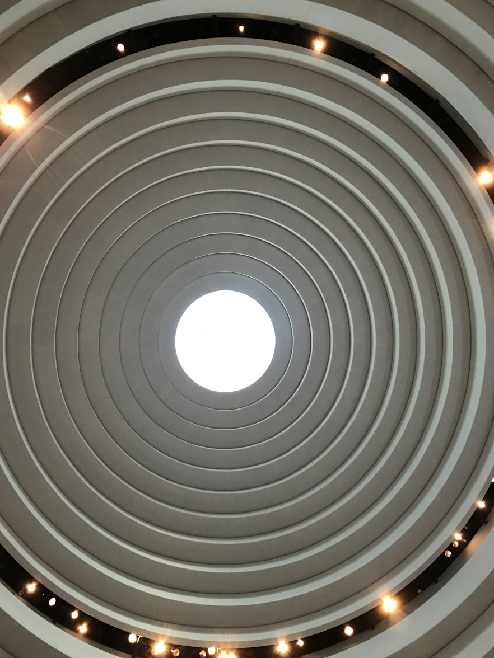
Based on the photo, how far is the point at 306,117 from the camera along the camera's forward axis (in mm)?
12956

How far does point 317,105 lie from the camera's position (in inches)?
505

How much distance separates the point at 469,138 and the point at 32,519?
1592 cm

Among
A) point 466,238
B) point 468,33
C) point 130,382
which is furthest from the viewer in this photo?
point 130,382

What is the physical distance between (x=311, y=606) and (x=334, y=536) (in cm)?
214

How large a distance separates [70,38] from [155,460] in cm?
1202

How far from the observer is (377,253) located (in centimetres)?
1394

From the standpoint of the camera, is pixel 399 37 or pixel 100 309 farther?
pixel 100 309

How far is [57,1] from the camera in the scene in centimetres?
995

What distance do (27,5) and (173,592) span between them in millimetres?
15563

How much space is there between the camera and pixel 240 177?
1405 centimetres

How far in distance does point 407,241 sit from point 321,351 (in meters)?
4.48

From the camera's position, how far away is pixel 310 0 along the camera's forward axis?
34.8ft

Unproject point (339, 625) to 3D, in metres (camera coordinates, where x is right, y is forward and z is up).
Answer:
(2.65, 12.75, -8.55)

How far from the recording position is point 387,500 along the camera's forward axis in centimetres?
1388

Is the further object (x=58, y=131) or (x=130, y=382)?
(x=130, y=382)

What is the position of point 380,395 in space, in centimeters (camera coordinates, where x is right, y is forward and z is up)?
(439, 1473, -222)

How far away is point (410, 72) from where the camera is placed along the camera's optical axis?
11.8 m

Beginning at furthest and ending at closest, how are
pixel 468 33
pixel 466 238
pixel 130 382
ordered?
pixel 130 382, pixel 466 238, pixel 468 33

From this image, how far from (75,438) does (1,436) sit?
207 centimetres

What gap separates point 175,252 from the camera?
1457 centimetres

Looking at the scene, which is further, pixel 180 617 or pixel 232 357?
pixel 232 357

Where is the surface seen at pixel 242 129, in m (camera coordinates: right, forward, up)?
(-0.14, 13.28, 5.92)
